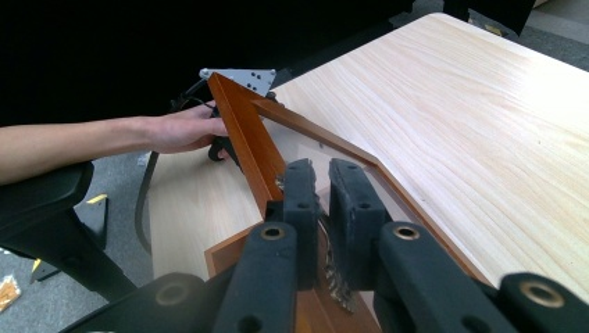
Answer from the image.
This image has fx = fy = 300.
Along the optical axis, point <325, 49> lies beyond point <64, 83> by 27.2 cm.
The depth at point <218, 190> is 42.8 cm.
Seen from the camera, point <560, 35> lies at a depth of 136.5 cm.
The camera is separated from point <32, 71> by 67.5 cm.
